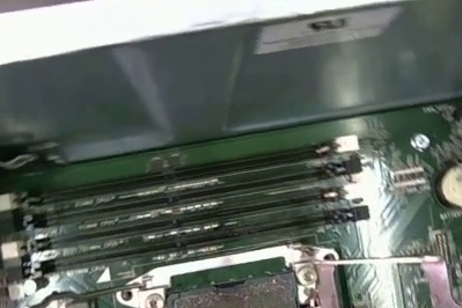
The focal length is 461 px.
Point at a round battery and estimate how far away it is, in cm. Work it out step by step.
Pixel: (458, 183)
Edge pixels: (460, 163), (460, 208)
Size in pixels = 208 - 163 = 45 px
Actual size ≈ 2.0 cm
Distance = focal length * actual size / size in pixels = 461 * 2.0 / 45 = 20.5 cm
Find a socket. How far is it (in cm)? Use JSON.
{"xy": [236, 307], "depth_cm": 21.0}
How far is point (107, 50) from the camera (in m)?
0.064
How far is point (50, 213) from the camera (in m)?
0.207
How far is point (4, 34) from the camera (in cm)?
6.1
